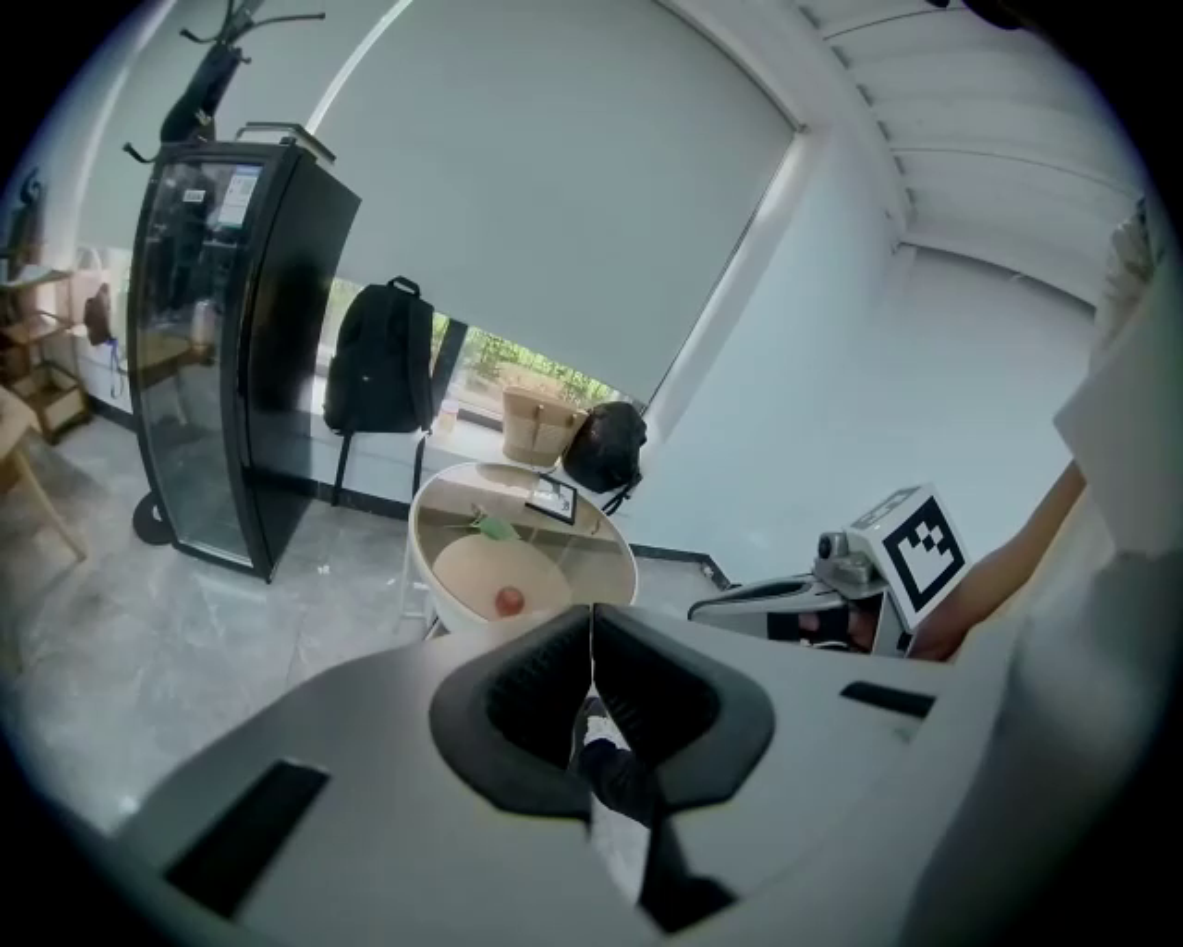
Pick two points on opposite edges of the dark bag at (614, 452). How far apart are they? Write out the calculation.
Real span ≈ 31.1 cm
Edge pixels: (581, 426), (638, 470)
Span in the image = √((638 - 581)² + (470 - 426)²) = 72 px
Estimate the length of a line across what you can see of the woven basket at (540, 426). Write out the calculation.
Real span ≈ 28.8 cm
Edge pixels: (504, 419), (568, 441)
Span in the image = √((568 - 504)² + (441 - 419)²) = 68 px
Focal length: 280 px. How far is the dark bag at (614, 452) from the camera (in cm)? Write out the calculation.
Depth = focal length × real span / span in the image = 280 × 31.1 / 72 = 120.9 cm
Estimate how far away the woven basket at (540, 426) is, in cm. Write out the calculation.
Depth = focal length × real span / span in the image = 280 × 28.8 / 68 = 118.6 cm
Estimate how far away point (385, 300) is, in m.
0.73
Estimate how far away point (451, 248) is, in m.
0.82
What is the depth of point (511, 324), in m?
1.04
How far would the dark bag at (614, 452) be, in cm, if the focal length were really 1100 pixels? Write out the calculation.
Depth = focal length × real span / span in the image = 1100 × 31.1 / 72 = 475.1 cm
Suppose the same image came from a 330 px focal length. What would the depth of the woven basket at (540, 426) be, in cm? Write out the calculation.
Depth = focal length × real span / span in the image = 330 × 28.8 / 68 = 139.8 cm
